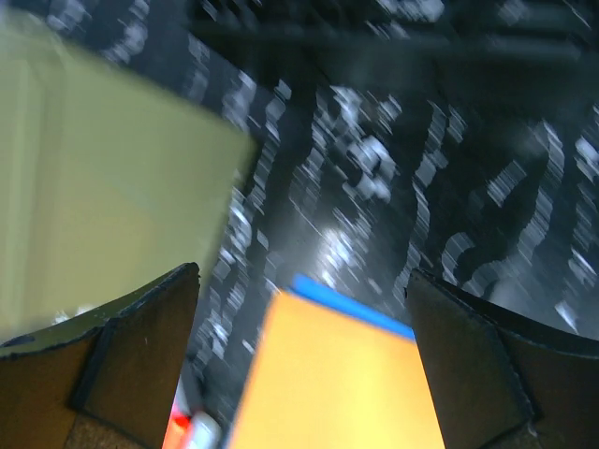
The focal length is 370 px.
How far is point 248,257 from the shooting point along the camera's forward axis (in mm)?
321

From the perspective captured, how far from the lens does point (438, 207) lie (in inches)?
10.27

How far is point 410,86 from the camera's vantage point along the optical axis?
261 millimetres

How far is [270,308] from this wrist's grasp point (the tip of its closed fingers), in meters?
0.169

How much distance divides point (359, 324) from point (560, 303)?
13.2cm

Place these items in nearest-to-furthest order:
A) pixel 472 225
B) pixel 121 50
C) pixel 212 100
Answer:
1. pixel 472 225
2. pixel 212 100
3. pixel 121 50

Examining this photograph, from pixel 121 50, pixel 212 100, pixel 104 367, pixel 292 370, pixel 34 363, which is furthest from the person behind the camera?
pixel 121 50

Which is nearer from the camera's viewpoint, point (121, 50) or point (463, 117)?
point (463, 117)

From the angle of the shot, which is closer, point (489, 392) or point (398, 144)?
point (489, 392)

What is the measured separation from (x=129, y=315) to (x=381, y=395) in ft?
0.739

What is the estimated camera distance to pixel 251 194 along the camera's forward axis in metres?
0.320

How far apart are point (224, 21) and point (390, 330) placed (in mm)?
246

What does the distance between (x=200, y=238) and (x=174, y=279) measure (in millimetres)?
192

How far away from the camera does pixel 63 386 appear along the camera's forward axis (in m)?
0.067

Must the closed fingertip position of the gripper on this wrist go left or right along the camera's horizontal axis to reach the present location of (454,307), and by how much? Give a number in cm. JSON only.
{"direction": "right", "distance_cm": 4.4}

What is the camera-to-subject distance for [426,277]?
0.420ft

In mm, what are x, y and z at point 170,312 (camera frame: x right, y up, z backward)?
(-44, -28, -120)

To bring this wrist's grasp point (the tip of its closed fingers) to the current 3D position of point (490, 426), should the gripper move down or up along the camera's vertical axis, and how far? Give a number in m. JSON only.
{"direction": "down", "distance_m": 0.026}

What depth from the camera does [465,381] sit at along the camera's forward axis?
9.5cm

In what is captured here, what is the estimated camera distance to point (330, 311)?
287mm

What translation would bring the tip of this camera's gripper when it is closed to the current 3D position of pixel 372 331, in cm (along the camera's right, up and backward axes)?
(5.3, -5.8, -12.5)

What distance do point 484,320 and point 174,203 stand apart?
0.769 feet

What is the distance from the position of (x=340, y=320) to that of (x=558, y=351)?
0.736 ft

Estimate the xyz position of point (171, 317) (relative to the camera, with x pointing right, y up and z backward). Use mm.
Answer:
(-44, -30, -121)

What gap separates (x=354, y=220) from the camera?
0.933 feet

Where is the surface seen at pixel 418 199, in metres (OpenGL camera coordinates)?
(0.084, 0.021, -0.266)
